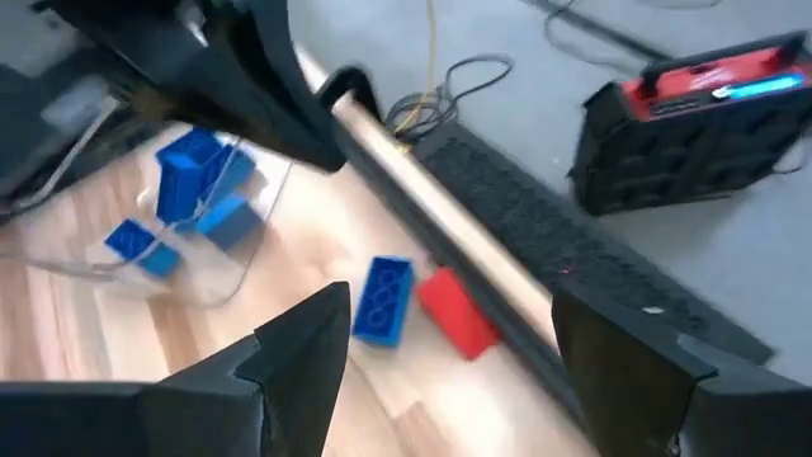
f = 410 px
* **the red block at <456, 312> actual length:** 6.5 centimeters
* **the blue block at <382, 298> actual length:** 6.8 centimeters
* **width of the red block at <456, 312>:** 3.1 centimeters
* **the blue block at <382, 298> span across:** 3.6 centimeters
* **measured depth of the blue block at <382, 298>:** 31.0 centimeters
